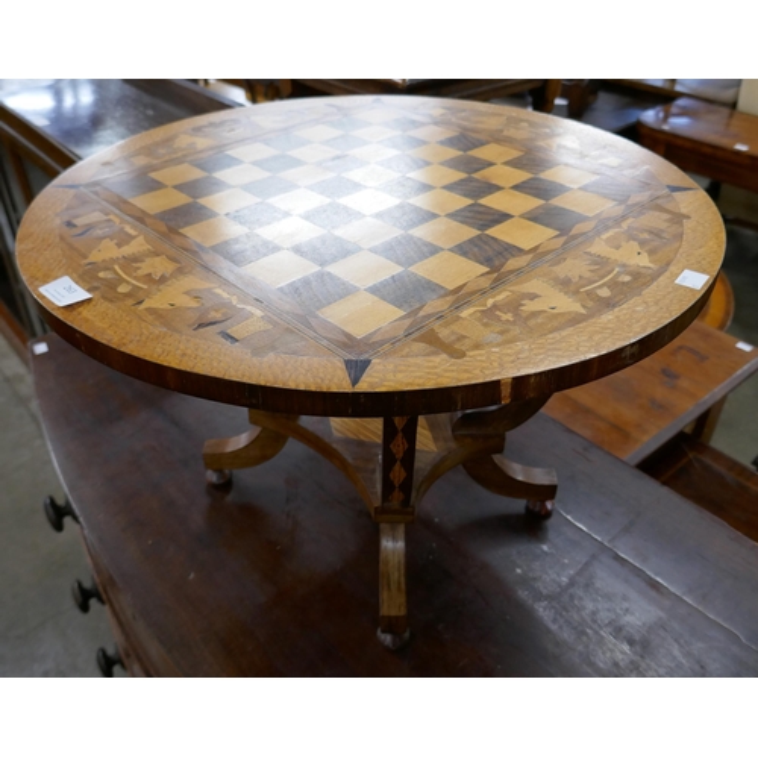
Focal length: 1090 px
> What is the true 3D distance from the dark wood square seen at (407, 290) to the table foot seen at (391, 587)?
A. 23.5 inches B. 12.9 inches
B. 12.9 inches
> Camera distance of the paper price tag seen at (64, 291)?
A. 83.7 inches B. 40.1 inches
B. 40.1 inches
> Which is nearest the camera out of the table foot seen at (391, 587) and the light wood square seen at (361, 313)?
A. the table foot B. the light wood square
B. the light wood square
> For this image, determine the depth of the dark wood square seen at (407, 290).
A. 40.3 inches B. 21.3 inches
A. 40.3 inches
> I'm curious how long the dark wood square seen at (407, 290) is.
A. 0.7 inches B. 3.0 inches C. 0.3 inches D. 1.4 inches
B. 3.0 inches
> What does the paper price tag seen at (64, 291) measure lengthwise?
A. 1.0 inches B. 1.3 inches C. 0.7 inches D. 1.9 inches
D. 1.9 inches
